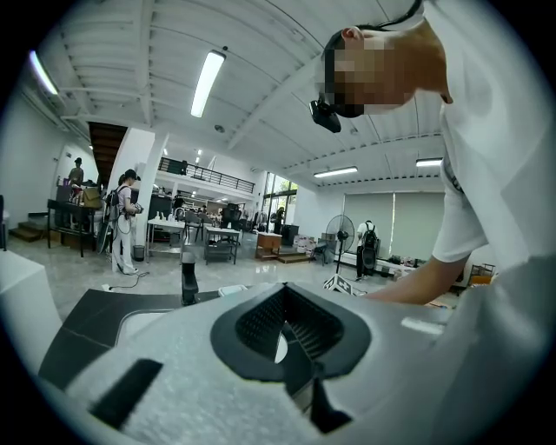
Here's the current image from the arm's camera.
Range to the point at (236,138)?
a: 8.0 feet b: 18.7 feet c: 5.2 feet d: 12.2 feet
a
Looking at this photo, is the point at (280,238) or the point at (372,290) farther from where the picture was taken?
a: the point at (372,290) b: the point at (280,238)
b
Range to the point at (207,126)?
a: 21.0 feet b: 7.3 feet c: 4.3 feet d: 12.4 feet
b
Find the distance between the point at (402,222) and the camera.
a: 10.4 feet b: 7.1 feet
a
